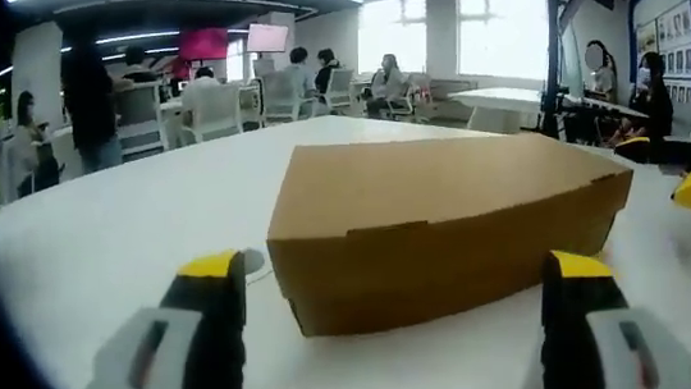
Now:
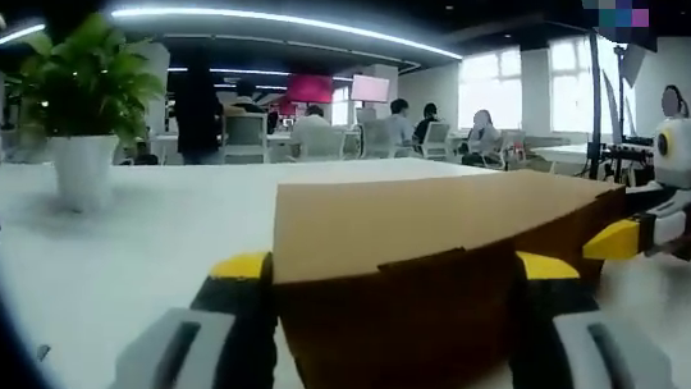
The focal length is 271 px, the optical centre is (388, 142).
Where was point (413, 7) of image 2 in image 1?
out of view
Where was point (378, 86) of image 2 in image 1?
[275, 35]
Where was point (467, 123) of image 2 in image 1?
[368, 67]
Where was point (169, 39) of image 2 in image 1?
[61, 12]
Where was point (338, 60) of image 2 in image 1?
[233, 11]
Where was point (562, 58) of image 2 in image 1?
[471, 3]
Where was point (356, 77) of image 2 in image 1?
[252, 27]
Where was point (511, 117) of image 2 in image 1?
[414, 60]
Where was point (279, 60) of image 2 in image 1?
[170, 17]
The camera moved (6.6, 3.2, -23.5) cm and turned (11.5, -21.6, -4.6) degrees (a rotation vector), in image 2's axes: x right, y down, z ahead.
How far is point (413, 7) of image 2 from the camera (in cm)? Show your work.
Match in image 1: out of view, so can't triangulate
Depth ≈ 359.4 cm
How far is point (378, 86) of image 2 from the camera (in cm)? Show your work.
Match in image 1: (275, 35)
Lens distortion: too large to triangulate
Depth ≈ 385.0 cm
